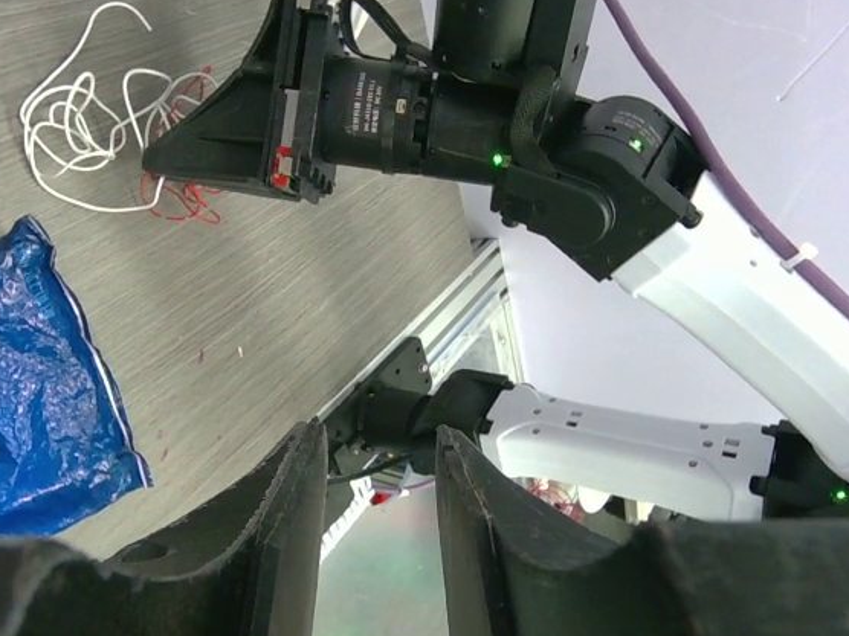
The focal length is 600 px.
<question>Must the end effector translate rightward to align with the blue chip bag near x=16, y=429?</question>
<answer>No</answer>
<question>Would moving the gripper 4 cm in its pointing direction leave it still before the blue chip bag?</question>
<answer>Yes</answer>
